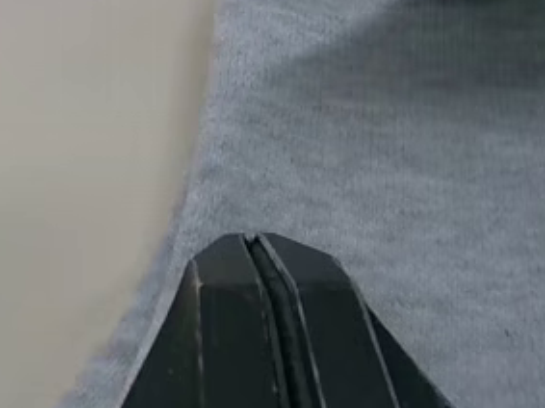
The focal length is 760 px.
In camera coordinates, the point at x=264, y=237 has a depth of 0.090 m.
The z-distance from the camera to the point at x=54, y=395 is 0.092 m.
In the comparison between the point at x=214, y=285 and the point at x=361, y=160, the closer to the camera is the point at x=214, y=285.
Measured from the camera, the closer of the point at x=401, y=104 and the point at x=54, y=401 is the point at x=54, y=401.
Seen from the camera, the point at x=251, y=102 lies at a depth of 0.118 m.
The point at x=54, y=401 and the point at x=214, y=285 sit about 0.031 m from each other.
